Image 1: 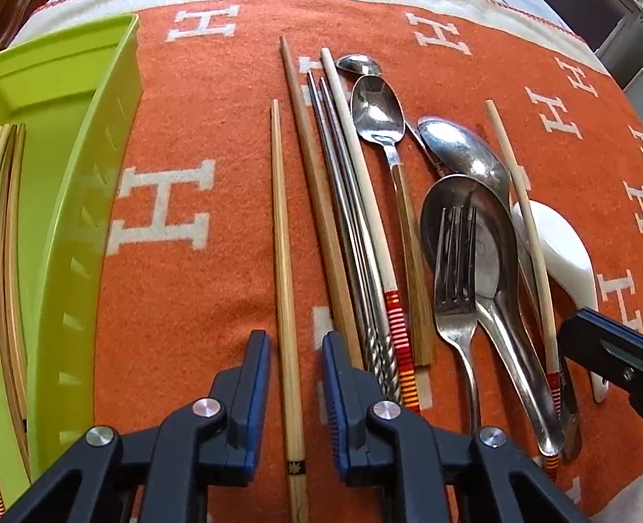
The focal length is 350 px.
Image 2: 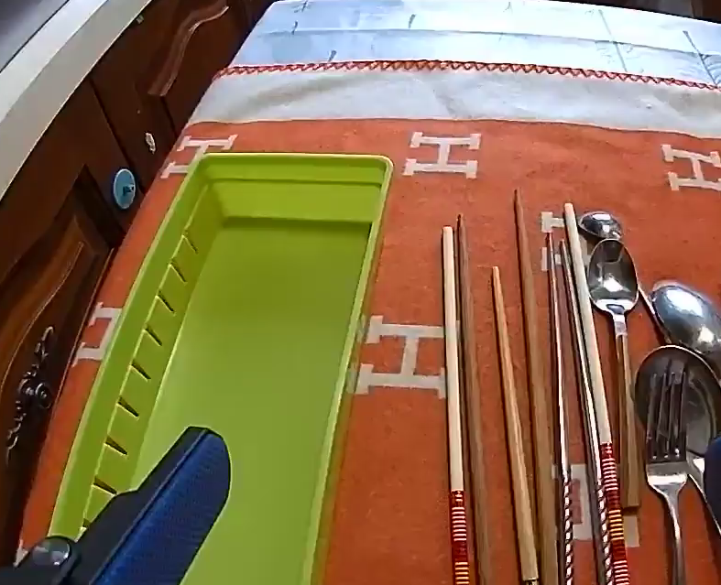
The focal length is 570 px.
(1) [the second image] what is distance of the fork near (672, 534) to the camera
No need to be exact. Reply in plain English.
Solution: 0.20m, roughly.
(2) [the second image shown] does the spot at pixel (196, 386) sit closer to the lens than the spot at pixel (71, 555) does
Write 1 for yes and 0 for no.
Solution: 0
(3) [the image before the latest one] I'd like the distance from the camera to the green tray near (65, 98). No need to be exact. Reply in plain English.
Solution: Estimated at 0.15m.
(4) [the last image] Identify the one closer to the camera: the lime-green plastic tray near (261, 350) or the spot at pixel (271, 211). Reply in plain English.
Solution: That would be the lime-green plastic tray near (261, 350).
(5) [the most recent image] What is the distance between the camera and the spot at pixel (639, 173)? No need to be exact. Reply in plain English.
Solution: I'd estimate 0.33m.
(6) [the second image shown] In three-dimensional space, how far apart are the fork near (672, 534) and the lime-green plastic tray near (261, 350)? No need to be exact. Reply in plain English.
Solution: It's about 0.22m.
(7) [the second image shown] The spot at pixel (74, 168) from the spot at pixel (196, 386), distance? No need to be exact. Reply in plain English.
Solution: Straight line: 0.25m.
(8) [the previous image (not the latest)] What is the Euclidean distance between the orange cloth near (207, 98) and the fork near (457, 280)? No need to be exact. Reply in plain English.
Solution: My estimate is 0.15m.
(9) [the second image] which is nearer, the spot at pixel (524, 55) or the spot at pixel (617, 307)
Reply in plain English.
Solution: The closer one is the spot at pixel (617, 307).
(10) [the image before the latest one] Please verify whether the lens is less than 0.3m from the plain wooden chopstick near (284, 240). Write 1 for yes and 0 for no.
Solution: 1
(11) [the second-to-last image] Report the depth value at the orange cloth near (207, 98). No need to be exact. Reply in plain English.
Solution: Approximately 0.16m.
